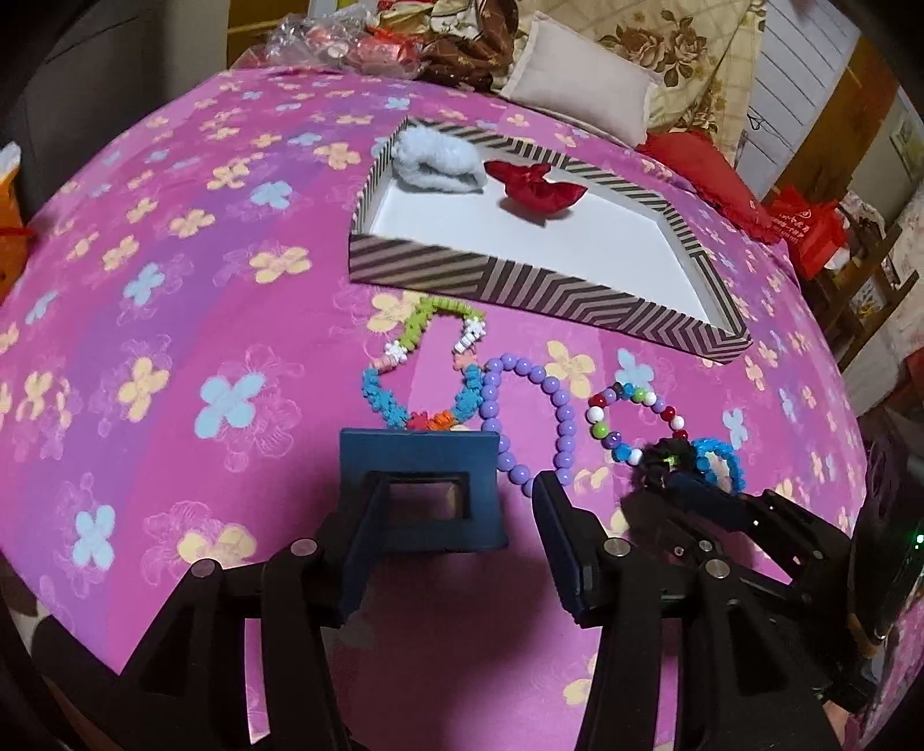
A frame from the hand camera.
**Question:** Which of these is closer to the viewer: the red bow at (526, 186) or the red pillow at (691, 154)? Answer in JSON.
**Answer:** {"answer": "red bow"}

